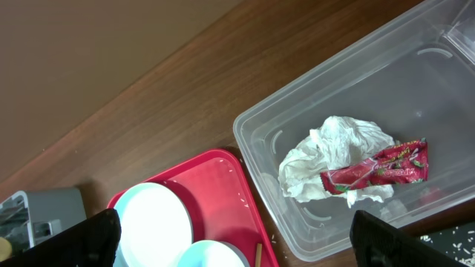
Along the gripper's forward direction, how far do the fingertips have left to the red wrapper, in inches? Digits only.
=> 6.9
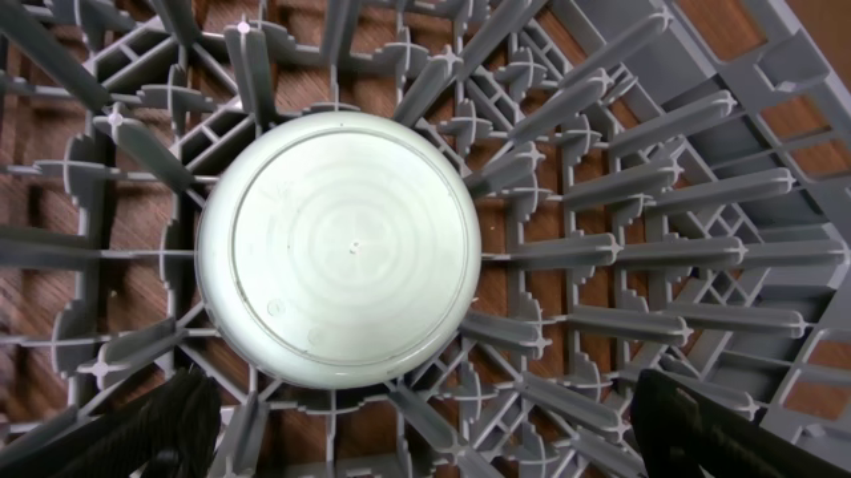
Along the gripper's forward direction, how far do the fingertips have left to the bowl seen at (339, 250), in inches? Digits only.
=> 2.3
